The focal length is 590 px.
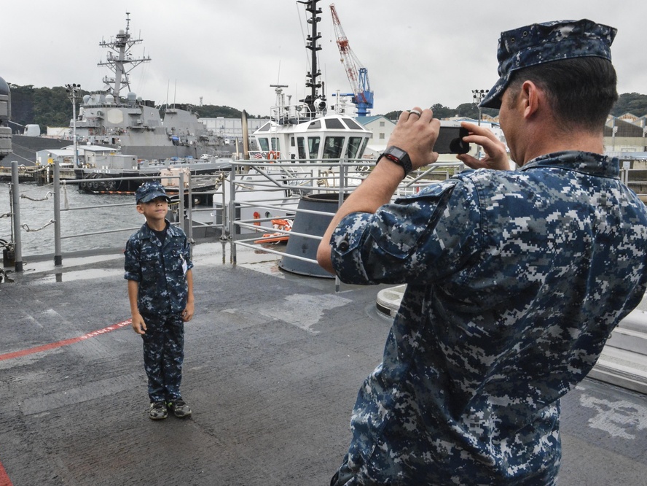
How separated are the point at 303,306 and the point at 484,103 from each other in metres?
4.83

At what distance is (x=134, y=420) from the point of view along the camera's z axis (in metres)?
3.54

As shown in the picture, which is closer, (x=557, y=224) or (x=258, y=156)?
(x=557, y=224)

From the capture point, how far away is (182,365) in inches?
175

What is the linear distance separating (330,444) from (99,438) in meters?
1.29

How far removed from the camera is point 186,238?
13.0ft

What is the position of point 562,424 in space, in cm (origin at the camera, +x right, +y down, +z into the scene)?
(142, 107, 350)

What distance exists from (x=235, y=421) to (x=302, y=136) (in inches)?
721

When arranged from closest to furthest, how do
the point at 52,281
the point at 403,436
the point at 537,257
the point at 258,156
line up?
the point at 537,257 → the point at 403,436 → the point at 52,281 → the point at 258,156

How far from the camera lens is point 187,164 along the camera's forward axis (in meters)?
58.6

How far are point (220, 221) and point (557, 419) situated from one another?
20.8 meters

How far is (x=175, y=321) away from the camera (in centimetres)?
375

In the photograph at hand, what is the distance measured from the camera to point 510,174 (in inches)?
46.6

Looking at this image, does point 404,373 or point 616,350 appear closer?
point 404,373

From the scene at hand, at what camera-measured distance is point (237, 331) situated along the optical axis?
526 centimetres

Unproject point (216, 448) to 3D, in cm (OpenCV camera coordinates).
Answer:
(-58, 112, 323)

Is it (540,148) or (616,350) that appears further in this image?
(616,350)

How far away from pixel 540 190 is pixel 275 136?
72.6 ft

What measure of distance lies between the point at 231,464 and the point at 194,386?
1.12 m

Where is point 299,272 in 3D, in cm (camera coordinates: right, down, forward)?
(-30, 38, 757)

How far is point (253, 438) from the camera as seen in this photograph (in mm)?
3322

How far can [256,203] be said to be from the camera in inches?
333

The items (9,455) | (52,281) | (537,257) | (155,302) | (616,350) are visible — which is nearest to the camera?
(537,257)
